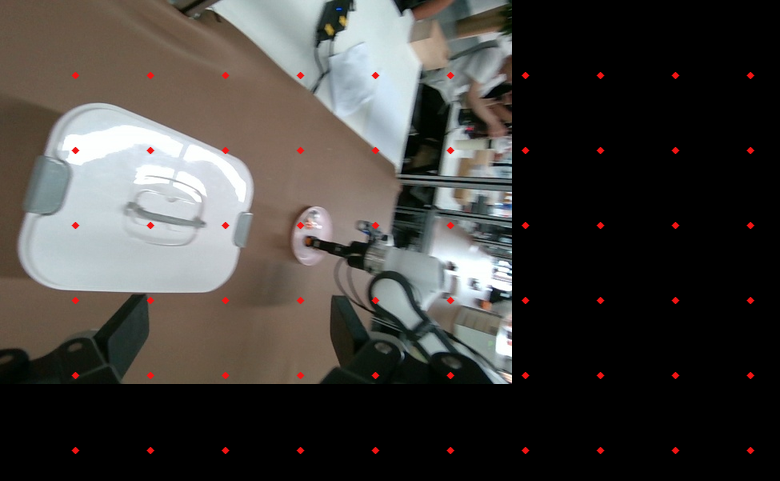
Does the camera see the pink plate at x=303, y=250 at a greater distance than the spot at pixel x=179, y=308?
yes
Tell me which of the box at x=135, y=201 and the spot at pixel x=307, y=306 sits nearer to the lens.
box at x=135, y=201
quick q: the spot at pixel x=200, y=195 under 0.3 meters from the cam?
no
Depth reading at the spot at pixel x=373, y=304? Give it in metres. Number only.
0.605
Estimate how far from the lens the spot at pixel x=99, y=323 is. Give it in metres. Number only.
0.550
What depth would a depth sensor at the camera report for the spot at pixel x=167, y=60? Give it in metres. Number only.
0.591
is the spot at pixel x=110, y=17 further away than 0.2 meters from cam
yes
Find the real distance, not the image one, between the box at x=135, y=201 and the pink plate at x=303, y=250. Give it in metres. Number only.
0.620
